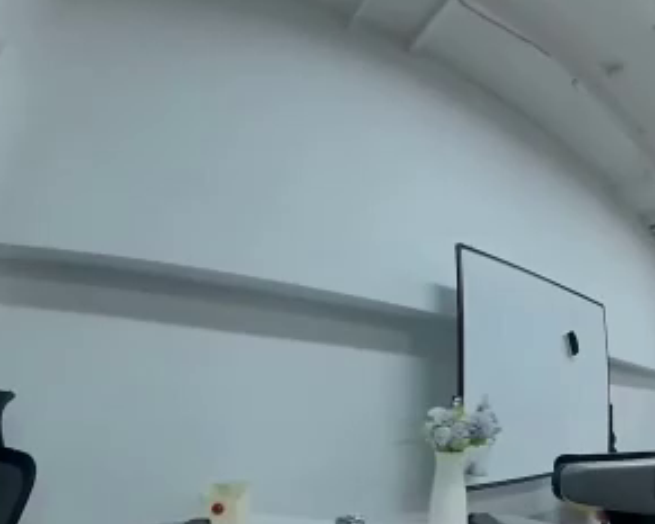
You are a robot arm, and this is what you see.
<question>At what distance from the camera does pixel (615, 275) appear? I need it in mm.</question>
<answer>Roughly 2219 millimeters</answer>
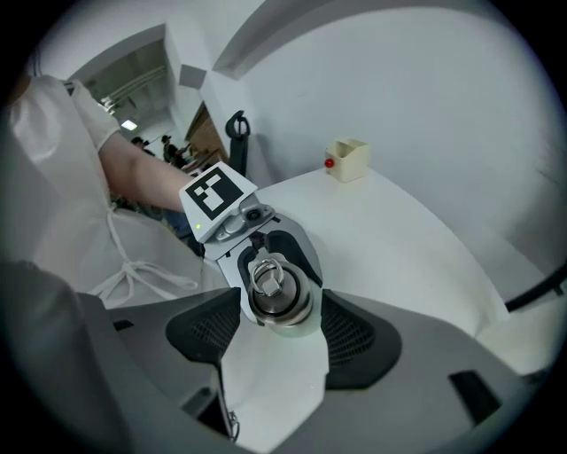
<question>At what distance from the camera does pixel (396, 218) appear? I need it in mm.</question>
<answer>Roughly 259 millimeters</answer>
